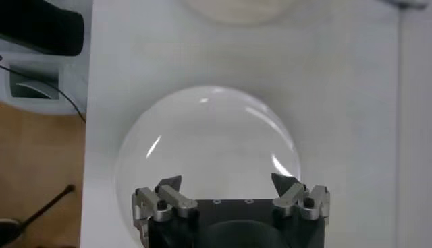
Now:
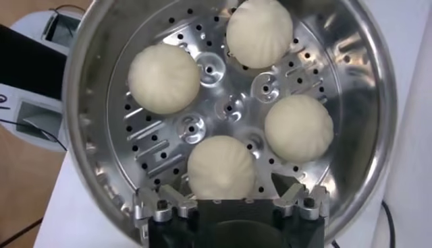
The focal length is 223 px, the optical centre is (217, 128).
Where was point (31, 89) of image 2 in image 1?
[17, 36]
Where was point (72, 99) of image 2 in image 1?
out of view
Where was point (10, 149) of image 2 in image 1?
[9, 133]
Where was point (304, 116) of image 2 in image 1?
out of view
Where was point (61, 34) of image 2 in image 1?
out of view
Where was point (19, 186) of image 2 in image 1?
[30, 167]
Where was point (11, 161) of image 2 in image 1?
[13, 145]
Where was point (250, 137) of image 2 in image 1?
out of view
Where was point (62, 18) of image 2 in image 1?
out of view
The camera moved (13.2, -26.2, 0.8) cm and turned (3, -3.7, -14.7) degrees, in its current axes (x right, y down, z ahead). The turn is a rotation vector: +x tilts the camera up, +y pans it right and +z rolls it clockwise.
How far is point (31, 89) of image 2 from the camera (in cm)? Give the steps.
Same point in image 1: (17, 36)
Lens distortion: small
With the camera's turn undone = (17, 36) rotated by (-3, 3.7, 14.7) degrees = (71, 11)
Parallax in y = 11 - 89 = -78 px
Pixels from centre = 11 - 128 = -117 px
Depth = (focal length * move down - pixels from centre * move ahead) / parallax = (223 * (-26.2) - (-117) * 0.8) / (-78) = (-5842.6 - (-93.6)) / (-78) = -5749 / (-78) = 73.7 cm
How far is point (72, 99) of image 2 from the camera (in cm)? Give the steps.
Same point in image 1: out of view, so can't triangulate
Estimated depth: about 18.6 cm
